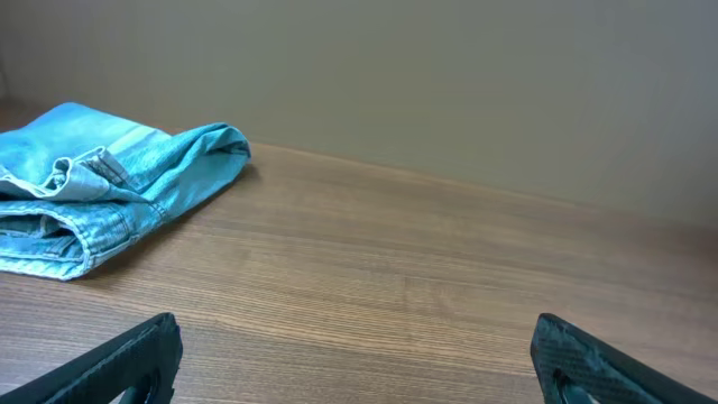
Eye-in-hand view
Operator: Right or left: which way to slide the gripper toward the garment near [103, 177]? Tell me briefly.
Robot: The garment is positioned to the gripper's left.
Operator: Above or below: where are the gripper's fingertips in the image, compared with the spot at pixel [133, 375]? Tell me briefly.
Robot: The gripper's fingertips appear above the spot at pixel [133, 375] in the image.
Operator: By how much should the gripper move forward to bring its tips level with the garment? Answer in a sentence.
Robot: To be level with the garment, the gripper must still advance 21.6 cm.
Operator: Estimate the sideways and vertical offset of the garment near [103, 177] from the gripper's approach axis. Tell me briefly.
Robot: Shift 21.9 cm to the left and 4.5 cm down.
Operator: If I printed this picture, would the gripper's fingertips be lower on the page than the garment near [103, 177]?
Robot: Yes.
